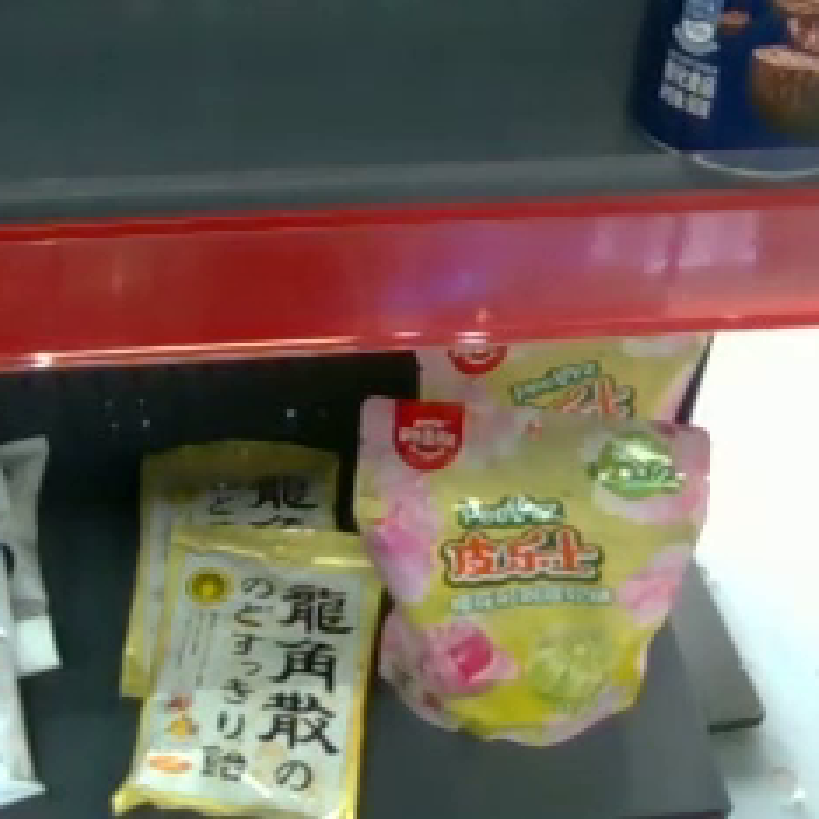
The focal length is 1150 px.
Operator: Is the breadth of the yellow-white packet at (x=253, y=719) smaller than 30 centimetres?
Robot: yes
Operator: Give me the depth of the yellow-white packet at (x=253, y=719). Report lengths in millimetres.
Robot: Approximately 665 millimetres.
